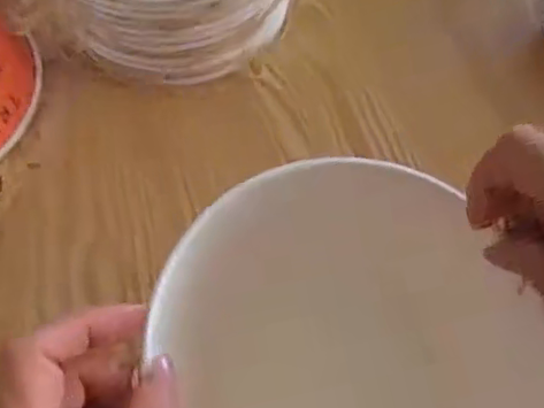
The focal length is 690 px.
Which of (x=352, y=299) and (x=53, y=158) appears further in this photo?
(x=53, y=158)

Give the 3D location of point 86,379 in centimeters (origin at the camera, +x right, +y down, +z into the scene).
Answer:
(-6.9, 6.6, 26.2)

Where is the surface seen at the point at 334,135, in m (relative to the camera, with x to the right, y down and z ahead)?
(0.042, -0.046, 0.457)

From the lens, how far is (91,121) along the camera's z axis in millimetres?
461

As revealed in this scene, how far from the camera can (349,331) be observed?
1.116ft

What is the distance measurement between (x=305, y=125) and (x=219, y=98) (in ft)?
0.204

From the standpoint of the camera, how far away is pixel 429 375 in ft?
1.056

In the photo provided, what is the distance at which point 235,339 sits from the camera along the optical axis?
1.147ft

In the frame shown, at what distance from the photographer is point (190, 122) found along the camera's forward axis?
1.515ft

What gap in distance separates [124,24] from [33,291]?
6.54 inches

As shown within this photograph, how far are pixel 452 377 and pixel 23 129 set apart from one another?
305mm

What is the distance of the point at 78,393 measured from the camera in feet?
0.840

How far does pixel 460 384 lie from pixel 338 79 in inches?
9.26

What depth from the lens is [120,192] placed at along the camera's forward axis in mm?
442

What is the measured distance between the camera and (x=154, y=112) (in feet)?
1.524

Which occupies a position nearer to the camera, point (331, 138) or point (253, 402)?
point (253, 402)

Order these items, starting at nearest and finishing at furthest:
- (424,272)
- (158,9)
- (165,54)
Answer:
1. (424,272)
2. (158,9)
3. (165,54)

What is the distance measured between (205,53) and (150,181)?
9.0 cm

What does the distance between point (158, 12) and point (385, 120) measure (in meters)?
0.167

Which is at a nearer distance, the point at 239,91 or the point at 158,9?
the point at 158,9

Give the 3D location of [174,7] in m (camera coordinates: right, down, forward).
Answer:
(-0.057, -0.114, 0.397)

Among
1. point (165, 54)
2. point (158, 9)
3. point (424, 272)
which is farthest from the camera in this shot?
point (165, 54)

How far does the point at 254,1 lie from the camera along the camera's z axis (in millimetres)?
421
